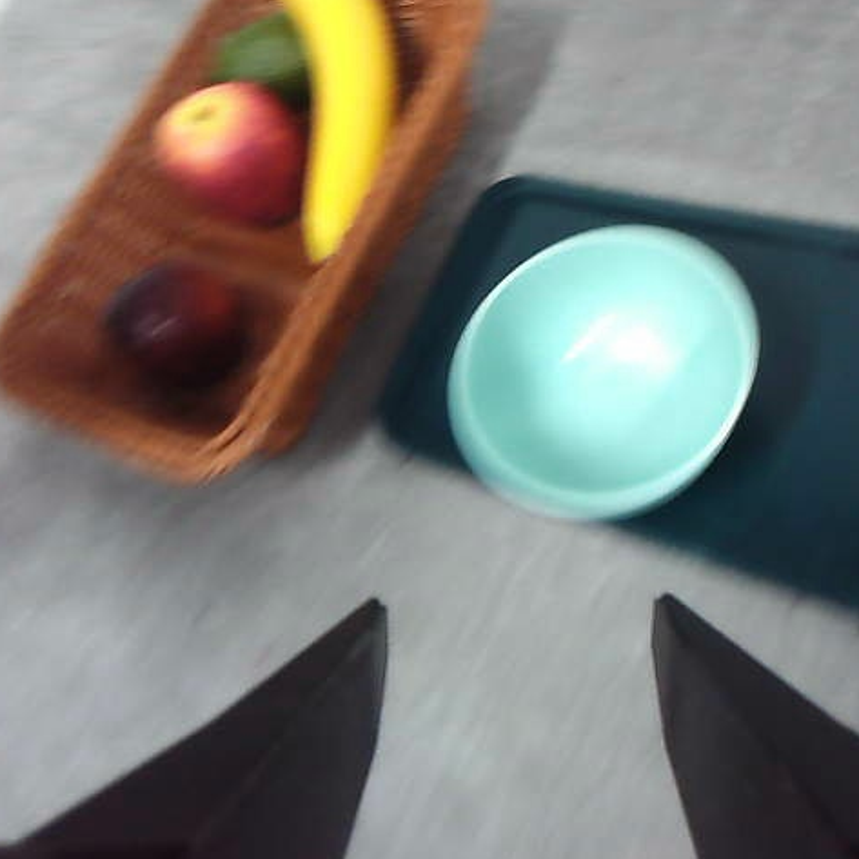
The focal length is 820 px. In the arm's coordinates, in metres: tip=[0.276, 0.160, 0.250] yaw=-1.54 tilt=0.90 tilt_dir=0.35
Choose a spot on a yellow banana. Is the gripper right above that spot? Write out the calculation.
Yellow banana: pixel (342, 104)
Where the gripper would land: (728, 759)
Error right in the picture ~ -0.147 m
Error up in the picture ~ 0.305 m
Picture right, in the arm's axes = (cos(yaw), sin(yaw)) = (cos(-1.54), sin(-1.54)) = (0.031, -1.000)
Picture up, in the arm's axes = (-sin(yaw), cos(yaw)) = (1.000, 0.031)
Move = error right * picture right + error up * picture up = -0.147 * (0.031, -1.000) + 0.305 * (1.000, 0.031) = (0.300, 0.156) m
Target = tip + move = (0.276, 0.160) + (0.300, 0.156) = (0.576, 0.316) m
Length of the move = sqrt(0.300**2 + 0.156**2) = 0.338 m
Lined up (within 0.02 m)? 0.338 >= 0.02, so no
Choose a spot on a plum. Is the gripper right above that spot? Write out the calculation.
Plum: pixel (180, 322)
Where the gripper would land: (728, 759)
Error right in the picture ~ -0.236 m
Error up in the picture ~ 0.201 m
Picture right, in the arm's axes = (cos(yaw), sin(yaw)) = (cos(-1.54), sin(-1.54)) = (0.031, -1.000)
Picture up, in the arm's axes = (-sin(yaw), cos(yaw)) = (1.000, 0.031)
Move = error right * picture right + error up * picture up = -0.236 * (0.031, -1.000) + 0.201 * (1.000, 0.031) = (0.194, 0.242) m
Target = tip + move = (0.276, 0.160) + (0.194, 0.242) = (0.470, 0.402) m
Length of the move = sqrt(0.194**2 + 0.242**2) = 0.310 m
Lined up (within 0.02 m)? 0.310 >= 0.02, so no
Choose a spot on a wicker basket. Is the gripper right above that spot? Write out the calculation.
Wicker basket: pixel (57, 376)
Where the gripper would land: (728, 759)
Error right in the picture ~ -0.330 m
Error up in the picture ~ 0.197 m
Picture right, in the arm's axes = (cos(yaw), sin(yaw)) = (cos(-1.54), sin(-1.54)) = (0.031, -1.000)
Picture up, in the arm's axes = (-sin(yaw), cos(yaw)) = (1.000, 0.031)
Move = error right * picture right + error up * picture up = -0.330 * (0.031, -1.000) + 0.197 * (1.000, 0.031) = (0.187, 0.336) m
Target = tip + move = (0.276, 0.160) + (0.187, 0.336) = (0.463, 0.496) m
Length of the move = sqrt(0.187**2 + 0.336**2) = 0.385 m
Lined up (within 0.02 m)? 0.385 >= 0.02, so no
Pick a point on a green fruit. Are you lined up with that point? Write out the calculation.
Green fruit: pixel (267, 49)
Where the gripper would land: (728, 759)
Error right in the picture ~ -0.198 m
Error up in the picture ~ 0.361 m
Picture right, in the arm's axes = (cos(yaw), sin(yaw)) = (cos(-1.54), sin(-1.54)) = (0.031, -1.000)
Picture up, in the arm's axes = (-sin(yaw), cos(yaw)) = (1.000, 0.031)
Move = error right * picture right + error up * picture up = -0.198 * (0.031, -1.000) + 0.361 * (1.000, 0.031) = (0.355, 0.209) m
Target = tip + move = (0.276, 0.160) + (0.355, 0.209) = (0.631, 0.369) m
Length of the move = sqrt(0.355**2 + 0.209**2) = 0.412 m
Lined up (within 0.02 m)? 0.412 >= 0.02, so no
